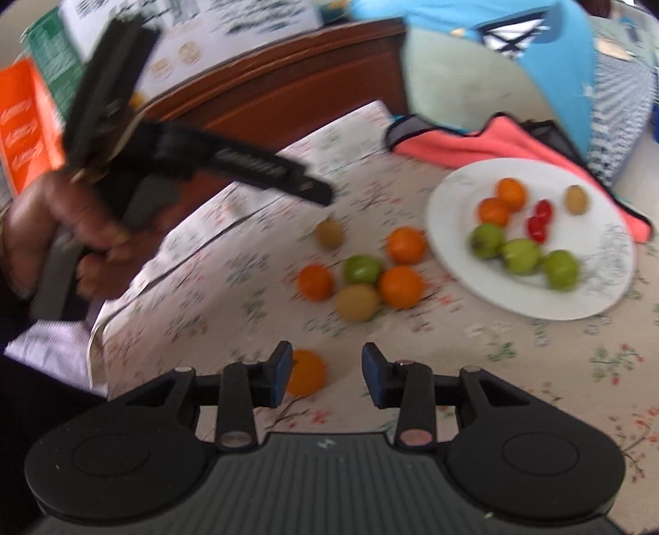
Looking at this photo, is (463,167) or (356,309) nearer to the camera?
(356,309)

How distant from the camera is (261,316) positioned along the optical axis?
9.98 inches

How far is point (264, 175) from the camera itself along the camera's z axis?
155 millimetres

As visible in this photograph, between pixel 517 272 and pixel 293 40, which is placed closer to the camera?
pixel 517 272

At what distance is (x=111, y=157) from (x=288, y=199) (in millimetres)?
259

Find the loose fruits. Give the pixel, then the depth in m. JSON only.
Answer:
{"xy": [358, 289], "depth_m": 0.216}

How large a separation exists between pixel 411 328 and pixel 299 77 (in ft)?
1.134

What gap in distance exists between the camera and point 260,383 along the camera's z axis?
0.089m

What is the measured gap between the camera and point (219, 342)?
247mm

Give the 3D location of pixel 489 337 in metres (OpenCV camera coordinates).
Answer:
(0.112, 0.041, 0.184)

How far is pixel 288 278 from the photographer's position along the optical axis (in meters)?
0.274

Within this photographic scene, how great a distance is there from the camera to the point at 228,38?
297 millimetres

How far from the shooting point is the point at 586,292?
16.5 cm

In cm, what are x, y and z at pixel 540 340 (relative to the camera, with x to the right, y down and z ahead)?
(14.8, 4.3, 16.9)

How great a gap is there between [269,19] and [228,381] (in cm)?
46.3

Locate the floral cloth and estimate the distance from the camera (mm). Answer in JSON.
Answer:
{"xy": [515, 350], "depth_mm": 172}

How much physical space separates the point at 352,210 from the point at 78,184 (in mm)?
254

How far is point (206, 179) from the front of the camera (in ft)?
1.191

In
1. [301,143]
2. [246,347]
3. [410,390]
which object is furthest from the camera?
[301,143]
